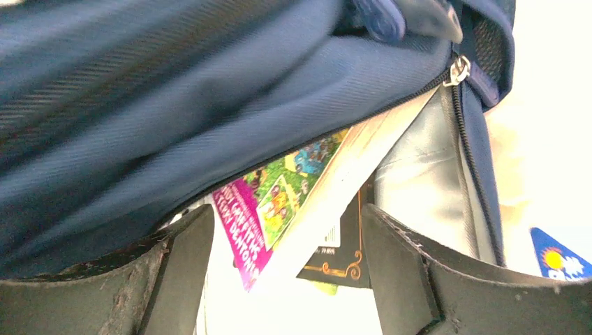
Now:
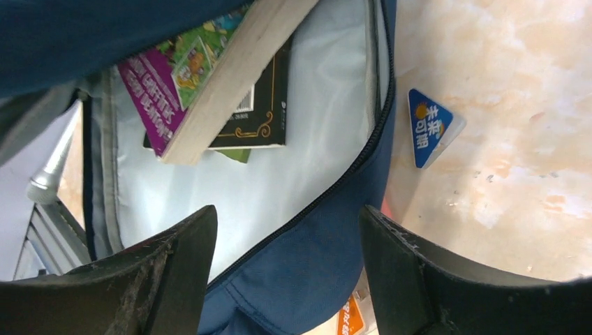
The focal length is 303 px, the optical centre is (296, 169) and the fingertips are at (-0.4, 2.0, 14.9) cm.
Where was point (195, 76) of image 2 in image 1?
[279, 215]
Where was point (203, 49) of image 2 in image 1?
[285, 188]
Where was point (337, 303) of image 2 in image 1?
out of view
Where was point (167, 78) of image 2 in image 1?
[253, 210]
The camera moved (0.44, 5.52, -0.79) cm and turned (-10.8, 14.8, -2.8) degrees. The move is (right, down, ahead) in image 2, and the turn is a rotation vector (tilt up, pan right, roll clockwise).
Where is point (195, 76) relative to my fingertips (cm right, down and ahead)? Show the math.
Match in image 1: (279, 215)
Lens distortion: small
Corrected for the turn = (279, 215) rotated by (10.8, -14.8, 2.8) degrees = (197, 155)
Parallax in y = 155 − 76 = 79 px
Pixels from centre = 155 − 169 = -14 px
Depth = (focal length × move down − pixels from centre × move ahead) / parallax = (303 × 5.52 − (-14) × (-0.79)) / 79 = (1672.56 − 11.06) / 79 = 1661.5 / 79 = 21.0 cm
Right of the camera = (x − centre x) × depth / focal length = (195 − 296) × 21.0 / 303 = -7.0 cm
Down from the camera = (y − centre y) × depth / focal length = (76 − 169) × 21.0 / 303 = -6.4 cm
Offset = (right, down, depth) − fingertips = (-7.0, -6.4, 21.0) − (-0.4, 2.0, 14.9) = (-6.6, -8.4, 6.1) cm
Would closing now pinch that exact spot? no
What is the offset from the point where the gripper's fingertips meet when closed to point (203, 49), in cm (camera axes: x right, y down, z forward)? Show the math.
Match in image 1: (285, 188)
Lens distortion: small
Corrected for the turn = (285, 188) rotated by (10.8, -14.8, 2.8) degrees = (204, 127)
Parallax in y = 127 − 49 = 78 px
Pixels from centre = 127 − 169 = -42 px
Depth = (focal length × move down − pixels from centre × move ahead) / parallax = (303 × 5.52 − (-42) × (-0.79)) / 78 = (1672.56 − 33.18) / 78 = 1639.38 / 78 = 21.0 cm
Right of the camera = (x − centre x) × depth / focal length = (203 − 296) × 21.0 / 303 = -6.4 cm
Down from the camera = (y − centre y) × depth / focal length = (49 − 169) × 21.0 / 303 = -8.3 cm
Offset = (right, down, depth) − fingertips = (-6.4, -8.3, 21.0) − (-0.4, 2.0, 14.9) = (-6.0, -10.3, 6.1) cm
Would closing now pinch that exact spot? no
